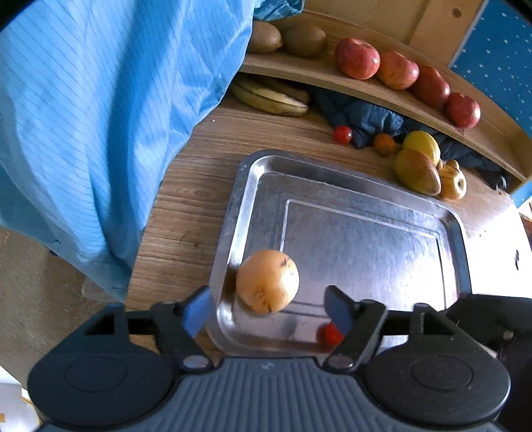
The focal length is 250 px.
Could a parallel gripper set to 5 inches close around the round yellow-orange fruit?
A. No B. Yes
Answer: B. Yes
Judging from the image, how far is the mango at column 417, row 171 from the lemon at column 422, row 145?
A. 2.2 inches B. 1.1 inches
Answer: A. 2.2 inches
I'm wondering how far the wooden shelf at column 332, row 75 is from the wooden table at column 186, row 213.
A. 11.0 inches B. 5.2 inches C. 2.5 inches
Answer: A. 11.0 inches
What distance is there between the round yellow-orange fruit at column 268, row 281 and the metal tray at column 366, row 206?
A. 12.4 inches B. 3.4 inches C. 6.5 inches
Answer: C. 6.5 inches
